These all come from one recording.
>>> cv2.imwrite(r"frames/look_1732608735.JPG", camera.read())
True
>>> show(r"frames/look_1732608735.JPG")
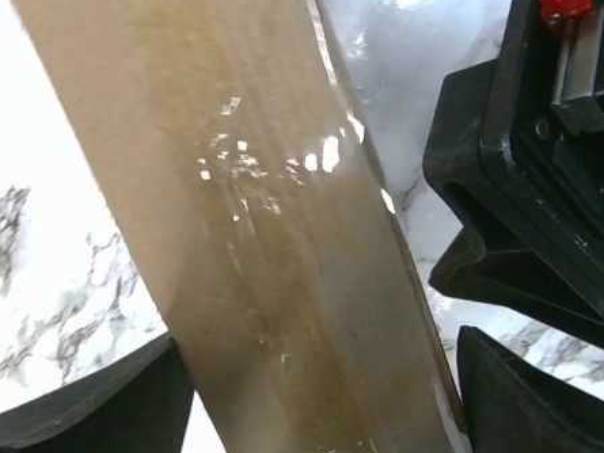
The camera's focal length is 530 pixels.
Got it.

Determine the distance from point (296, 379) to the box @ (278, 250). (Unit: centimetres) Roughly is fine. 3
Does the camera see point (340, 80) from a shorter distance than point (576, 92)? no
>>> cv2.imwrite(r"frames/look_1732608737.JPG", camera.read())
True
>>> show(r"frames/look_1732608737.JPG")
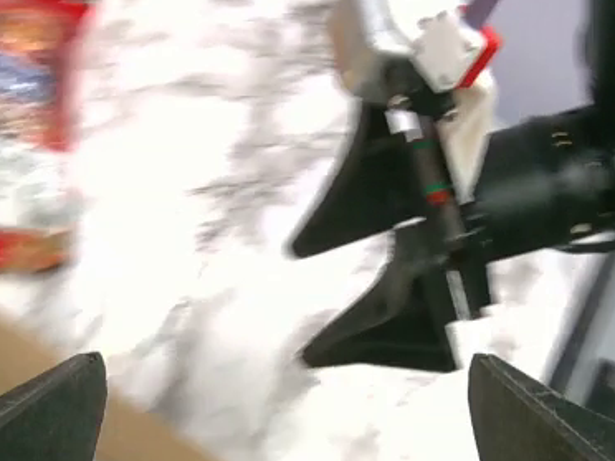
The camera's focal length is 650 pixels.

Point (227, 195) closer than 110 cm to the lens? yes
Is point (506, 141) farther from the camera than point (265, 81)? no
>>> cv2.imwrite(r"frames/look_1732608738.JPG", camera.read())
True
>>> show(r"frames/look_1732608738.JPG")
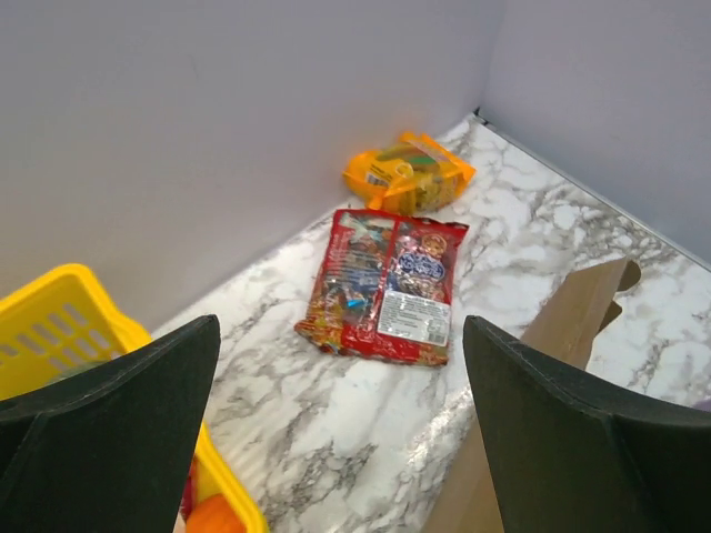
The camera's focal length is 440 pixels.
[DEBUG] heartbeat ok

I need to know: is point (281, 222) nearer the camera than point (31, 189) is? no
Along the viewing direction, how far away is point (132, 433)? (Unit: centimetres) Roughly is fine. 9
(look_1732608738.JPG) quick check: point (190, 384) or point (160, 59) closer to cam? point (190, 384)
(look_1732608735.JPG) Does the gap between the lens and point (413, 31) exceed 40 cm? no
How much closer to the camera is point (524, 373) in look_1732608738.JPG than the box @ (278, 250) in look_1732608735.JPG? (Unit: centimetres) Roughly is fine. 3
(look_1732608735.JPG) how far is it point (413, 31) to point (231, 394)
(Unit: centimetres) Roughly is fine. 22
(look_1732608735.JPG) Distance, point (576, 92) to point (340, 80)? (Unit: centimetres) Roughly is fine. 5
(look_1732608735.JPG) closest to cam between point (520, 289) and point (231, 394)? point (231, 394)
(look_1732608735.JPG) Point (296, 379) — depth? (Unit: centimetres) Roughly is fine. 13
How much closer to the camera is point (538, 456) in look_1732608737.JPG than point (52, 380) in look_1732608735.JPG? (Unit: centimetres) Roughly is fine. 25
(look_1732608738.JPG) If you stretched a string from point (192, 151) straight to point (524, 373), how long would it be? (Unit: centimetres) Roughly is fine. 47
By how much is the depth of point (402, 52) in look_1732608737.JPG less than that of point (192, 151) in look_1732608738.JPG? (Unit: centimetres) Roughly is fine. 26
